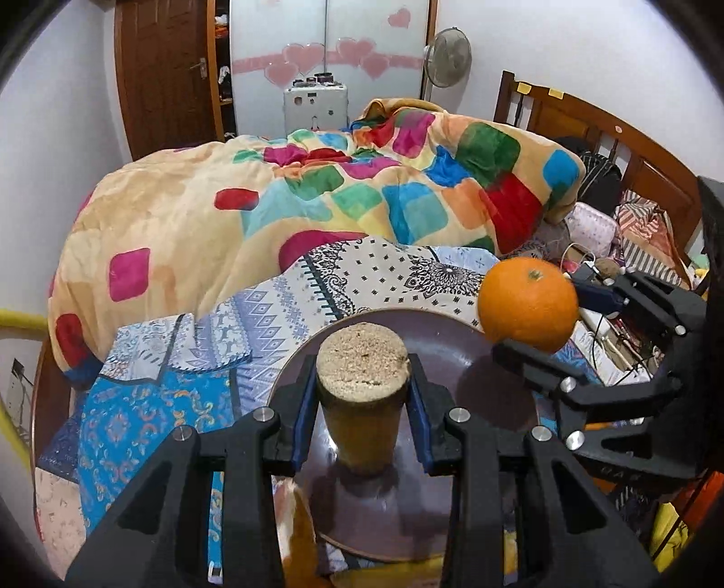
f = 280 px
<question>Depth reading at the dark purple round plate seen at x=452, y=343?</question>
<answer>8.5 inches.</answer>
<question>Could you estimate how far the surface at x=201, y=255 is from the camera?</question>
<answer>14.0 inches.</answer>
<question>What's the length of the vector from the surface at x=220, y=154 to the surface at x=201, y=255?</question>
<answer>17.2 inches.</answer>
<question>For the colourful checked blanket seen at x=316, y=190 and the orange seen at x=529, y=305, whose distance to the camera is larger?</question>
<answer>The colourful checked blanket.</answer>
<question>Looking at this photo, what's the depth of the surface at x=525, y=216?</question>
<answer>18.8 inches.</answer>
<question>Which object has the greater depth, the surface at x=220, y=154 or the surface at x=214, y=505?</question>
<answer>The surface at x=220, y=154.</answer>
